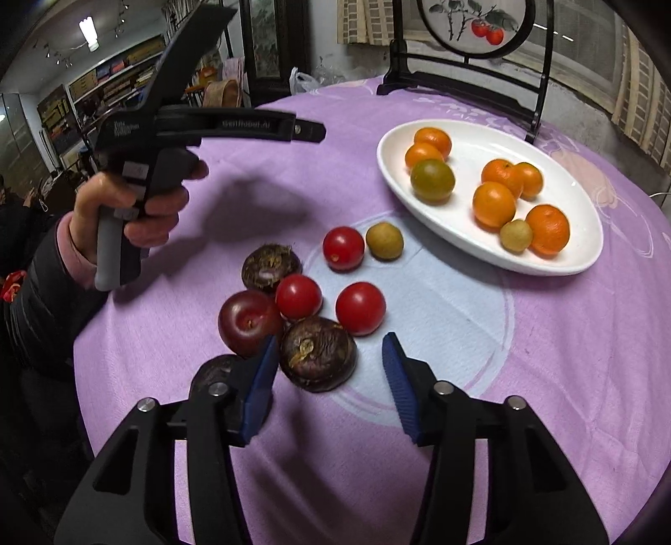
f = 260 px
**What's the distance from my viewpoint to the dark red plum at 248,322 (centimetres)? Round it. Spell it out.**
Thirteen centimetres

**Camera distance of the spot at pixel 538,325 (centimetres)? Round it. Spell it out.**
Fourteen centimetres

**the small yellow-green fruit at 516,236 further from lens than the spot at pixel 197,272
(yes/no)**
No

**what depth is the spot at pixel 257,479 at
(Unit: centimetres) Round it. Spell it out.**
Ten centimetres

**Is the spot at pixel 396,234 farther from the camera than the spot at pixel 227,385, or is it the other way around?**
The spot at pixel 396,234

